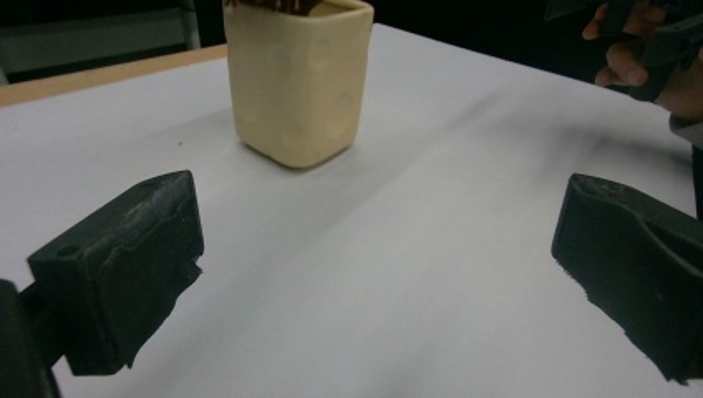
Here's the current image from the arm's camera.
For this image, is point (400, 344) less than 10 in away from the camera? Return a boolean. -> true
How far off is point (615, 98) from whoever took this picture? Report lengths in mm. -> 488 mm.
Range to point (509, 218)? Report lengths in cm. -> Roughly 26.2 cm.
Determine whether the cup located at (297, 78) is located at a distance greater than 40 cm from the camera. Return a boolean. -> false
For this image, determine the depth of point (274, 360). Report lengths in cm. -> Estimated at 16.0 cm.
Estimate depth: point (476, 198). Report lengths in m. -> 0.276 m, roughly.
